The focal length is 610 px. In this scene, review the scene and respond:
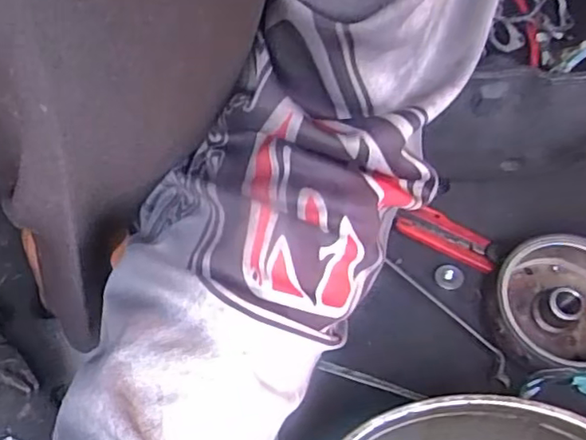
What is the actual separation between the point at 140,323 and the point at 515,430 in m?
0.28

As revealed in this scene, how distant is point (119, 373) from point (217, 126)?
0.10 meters

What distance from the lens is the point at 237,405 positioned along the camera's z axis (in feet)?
0.61

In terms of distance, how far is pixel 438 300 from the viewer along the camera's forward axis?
20.60 inches

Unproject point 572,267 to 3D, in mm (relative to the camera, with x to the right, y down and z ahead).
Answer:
(216, 40, 502)

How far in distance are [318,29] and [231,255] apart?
76mm

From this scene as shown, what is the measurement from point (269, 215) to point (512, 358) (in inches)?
12.99

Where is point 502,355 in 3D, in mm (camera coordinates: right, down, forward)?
(158, 105, 474)

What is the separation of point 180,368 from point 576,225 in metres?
0.52

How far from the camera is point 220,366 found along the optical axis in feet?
0.60

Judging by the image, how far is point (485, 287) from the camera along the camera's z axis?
1.701ft

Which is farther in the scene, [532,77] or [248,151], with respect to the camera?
[532,77]

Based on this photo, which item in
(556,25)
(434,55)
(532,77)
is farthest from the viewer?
(556,25)

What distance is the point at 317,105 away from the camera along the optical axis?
229 millimetres

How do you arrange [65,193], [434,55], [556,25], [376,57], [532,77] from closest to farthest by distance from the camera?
[65,193] < [376,57] < [434,55] < [532,77] < [556,25]

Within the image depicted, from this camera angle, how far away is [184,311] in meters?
0.20

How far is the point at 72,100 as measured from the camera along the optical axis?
0.524 ft

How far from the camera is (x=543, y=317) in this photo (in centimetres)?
49.9

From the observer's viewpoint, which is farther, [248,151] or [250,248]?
[248,151]

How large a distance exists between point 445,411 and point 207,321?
0.22 meters

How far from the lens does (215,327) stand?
189 mm

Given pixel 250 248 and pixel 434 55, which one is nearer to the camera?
pixel 250 248

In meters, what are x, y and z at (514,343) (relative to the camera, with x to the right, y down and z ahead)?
(0.164, 0.095, 0.467)
